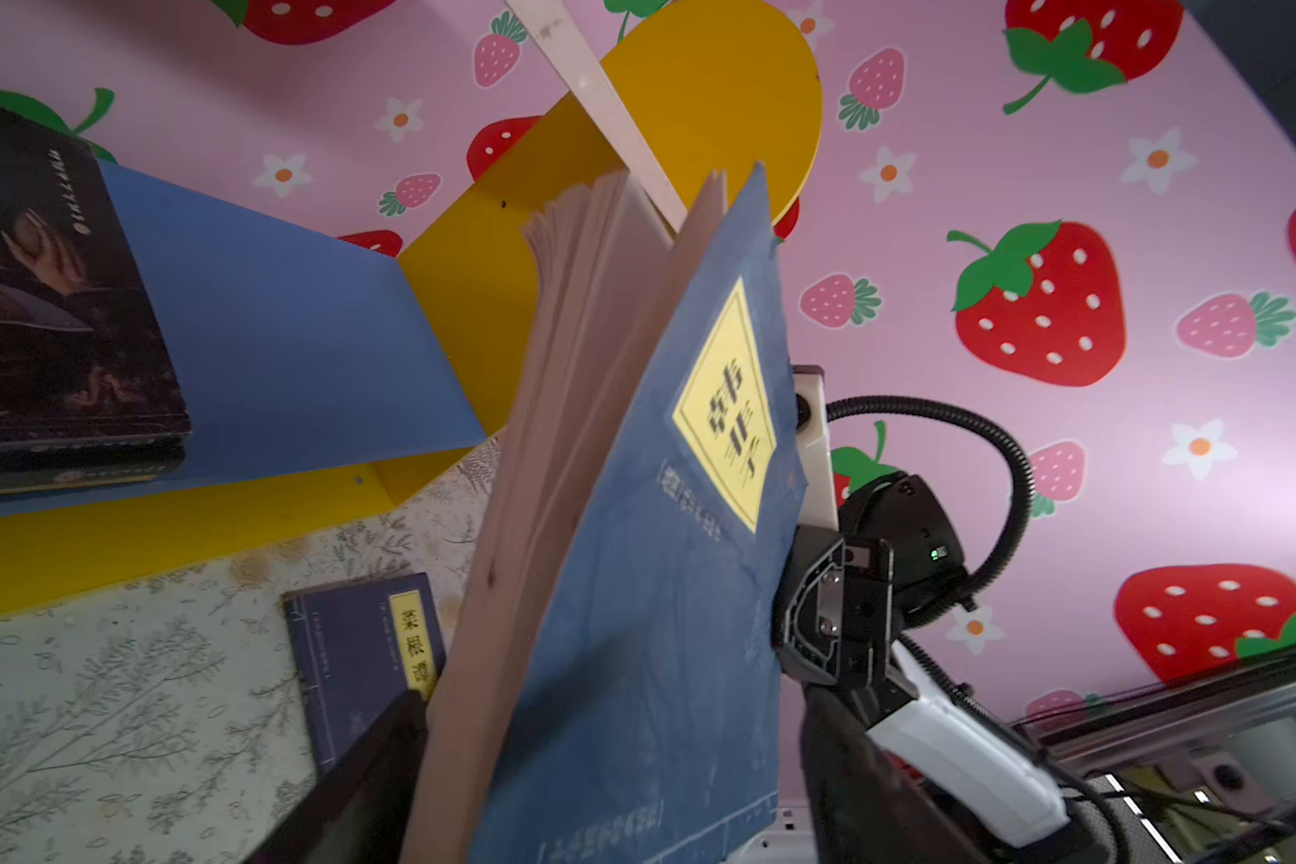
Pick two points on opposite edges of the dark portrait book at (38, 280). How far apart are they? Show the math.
Actual size ≈ 15.5 cm
Edge pixels: (38, 124), (38, 487)
Apparent size = 487 − 124 = 363 px
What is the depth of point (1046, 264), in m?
0.614
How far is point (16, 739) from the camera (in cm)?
26.7
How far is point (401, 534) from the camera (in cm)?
55.3
